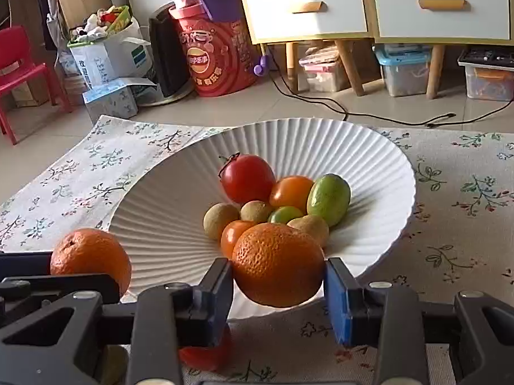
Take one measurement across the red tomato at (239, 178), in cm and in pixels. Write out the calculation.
Physical size ≈ 3.9 cm
Edge pixels: (220, 180), (274, 175)
Size in pixels = sqrt((274 - 220)^2 + (180 - 175)^2) = 54 px
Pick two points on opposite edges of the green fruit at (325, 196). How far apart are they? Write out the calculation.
Physical size ≈ 2.6 cm
Edge pixels: (310, 189), (347, 207)
Size in pixels = sqrt((347 - 310)^2 + (207 - 189)^2) = 41 px
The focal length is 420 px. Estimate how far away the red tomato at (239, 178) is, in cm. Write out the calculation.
Distance from the camera = focal length * physical size / size in pixels = 420 * 3.9 / 54 = 30.3 cm
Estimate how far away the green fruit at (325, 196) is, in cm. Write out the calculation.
Distance from the camera = focal length * physical size / size in pixels = 420 * 2.6 / 41 = 26.6 cm
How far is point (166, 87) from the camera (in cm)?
144.8
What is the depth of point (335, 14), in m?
1.092
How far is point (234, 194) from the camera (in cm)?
30.0
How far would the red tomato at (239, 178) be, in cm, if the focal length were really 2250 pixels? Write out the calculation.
Distance from the camera = focal length * physical size / size in pixels = 2250 * 3.9 / 54 = 162.5 cm
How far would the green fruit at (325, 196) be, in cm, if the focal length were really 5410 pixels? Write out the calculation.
Distance from the camera = focal length * physical size / size in pixels = 5410 * 2.6 / 41 = 343.1 cm
